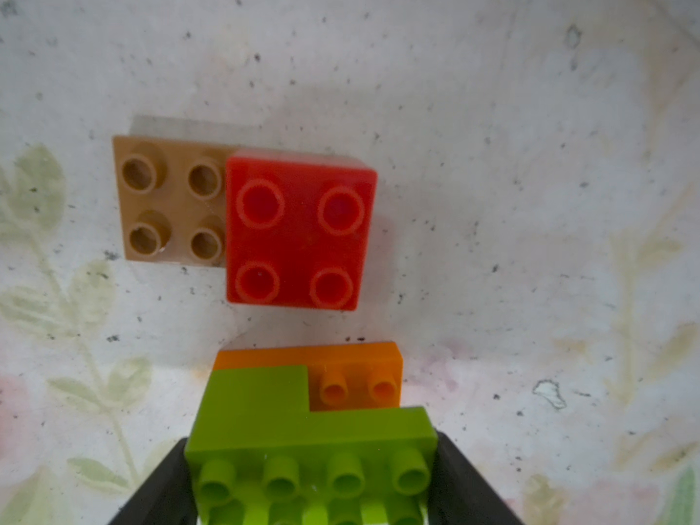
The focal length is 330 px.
1. I want to know how far the spot at pixel (231,223) is from the camera.
Options: 13.6 cm | 3.4 cm | 6.8 cm | 1.7 cm
6.8 cm
2. Give me the depth of the spot at pixel (599,376).
Options: 26.7 cm | 14.1 cm
14.1 cm
3. What's the depth of the spot at pixel (30,377) in this frame?
Options: 16.0 cm | 10.3 cm
10.3 cm
4. How far is the spot at pixel (422,269) from me, looking through this camera?
Options: 4.4 cm | 2.7 cm | 7.0 cm | 11.2 cm
11.2 cm
